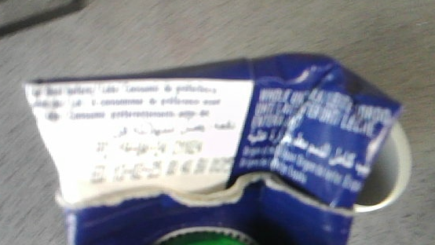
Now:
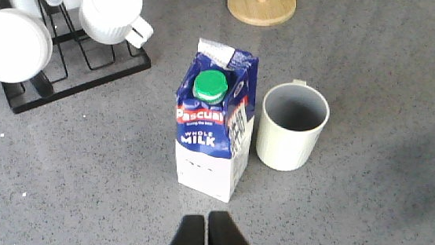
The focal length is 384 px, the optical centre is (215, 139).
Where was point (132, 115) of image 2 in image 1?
hidden
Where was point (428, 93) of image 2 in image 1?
out of view
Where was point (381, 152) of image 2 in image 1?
[424, 182]
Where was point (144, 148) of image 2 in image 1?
hidden
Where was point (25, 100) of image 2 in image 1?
out of view
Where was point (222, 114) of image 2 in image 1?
out of view
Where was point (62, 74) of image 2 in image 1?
out of view
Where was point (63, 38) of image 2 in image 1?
out of view
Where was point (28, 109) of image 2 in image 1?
out of view
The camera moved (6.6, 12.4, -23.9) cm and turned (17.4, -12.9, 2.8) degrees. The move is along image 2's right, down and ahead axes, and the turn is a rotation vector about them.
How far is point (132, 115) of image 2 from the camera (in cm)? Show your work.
Match in image 1: hidden, so can't triangulate
Estimated depth: about 60.0 cm
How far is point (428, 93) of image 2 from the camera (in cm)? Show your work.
Match in image 1: out of view, so can't triangulate
Estimated depth: about 62.1 cm
